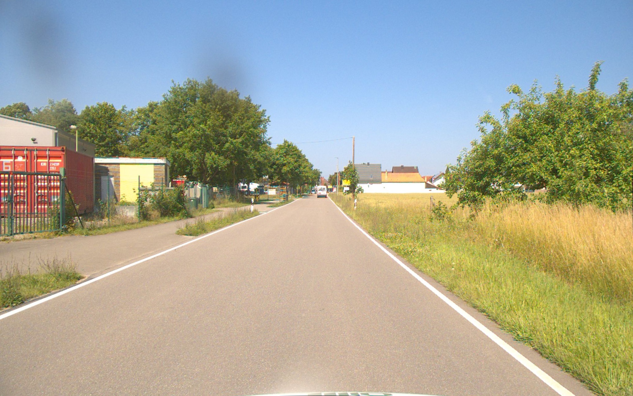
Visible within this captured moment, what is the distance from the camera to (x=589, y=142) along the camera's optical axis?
54.2 feet

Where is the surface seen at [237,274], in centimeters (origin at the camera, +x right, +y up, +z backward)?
(-158, -143, -996)

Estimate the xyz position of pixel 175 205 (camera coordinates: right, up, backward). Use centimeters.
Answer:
(-797, -54, -2910)

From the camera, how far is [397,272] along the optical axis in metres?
10.5

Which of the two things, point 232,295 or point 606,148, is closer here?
point 232,295

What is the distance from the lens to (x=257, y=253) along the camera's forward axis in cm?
1350

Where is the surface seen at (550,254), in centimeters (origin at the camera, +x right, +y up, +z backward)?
(451, -111, -1050)

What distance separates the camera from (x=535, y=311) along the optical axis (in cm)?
634

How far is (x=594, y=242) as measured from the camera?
897 centimetres

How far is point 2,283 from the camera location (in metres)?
8.26

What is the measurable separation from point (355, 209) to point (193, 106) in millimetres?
31891

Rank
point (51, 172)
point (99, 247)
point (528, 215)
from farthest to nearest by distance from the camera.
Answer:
point (51, 172)
point (99, 247)
point (528, 215)

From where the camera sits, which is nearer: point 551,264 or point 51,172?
point 551,264

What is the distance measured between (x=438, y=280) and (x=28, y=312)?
6.51m

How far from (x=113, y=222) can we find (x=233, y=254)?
403 inches

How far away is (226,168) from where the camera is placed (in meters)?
62.3

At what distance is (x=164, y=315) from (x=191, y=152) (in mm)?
51129

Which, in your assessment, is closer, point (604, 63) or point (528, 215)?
point (528, 215)

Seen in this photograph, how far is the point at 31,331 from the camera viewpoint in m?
5.83

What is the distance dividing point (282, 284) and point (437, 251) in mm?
4467

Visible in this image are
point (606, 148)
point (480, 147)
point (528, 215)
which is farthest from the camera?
point (480, 147)

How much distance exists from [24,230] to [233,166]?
45782mm

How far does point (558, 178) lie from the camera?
15.8 meters
